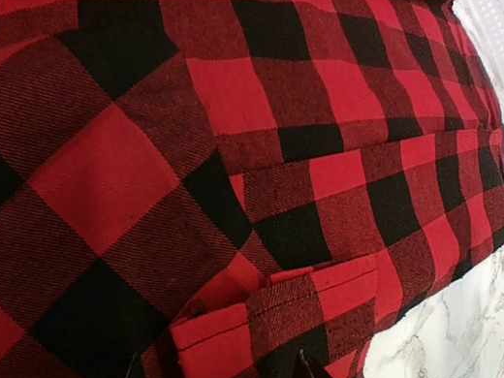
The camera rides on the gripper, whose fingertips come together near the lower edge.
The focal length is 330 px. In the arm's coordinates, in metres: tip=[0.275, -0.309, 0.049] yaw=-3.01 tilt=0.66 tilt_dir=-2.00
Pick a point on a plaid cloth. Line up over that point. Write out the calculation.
Plaid cloth: pixel (181, 177)
Where the gripper would land: (208, 363)
Gap right in the picture: about -0.008 m
Gap up in the picture: about 0.064 m
Picture right, in the arm's axes = (cos(yaw), sin(yaw)) = (cos(-3.01), sin(-3.01)) = (-0.991, -0.131)
Picture up, in the arm's axes = (-sin(yaw), cos(yaw)) = (0.131, -0.991)
Move = gap right * picture right + gap up * picture up = -0.008 * (-0.991, -0.131) + 0.064 * (0.131, -0.991) = (0.016, -0.062) m
New position = tip + move = (0.275, -0.309) + (0.016, -0.062) = (0.291, -0.371) m
Length of the move = sqrt(0.016^2 + (-0.062)^2) = 0.064 m
Lined up already (within 0.02 m)? 0.064 >= 0.02, so no
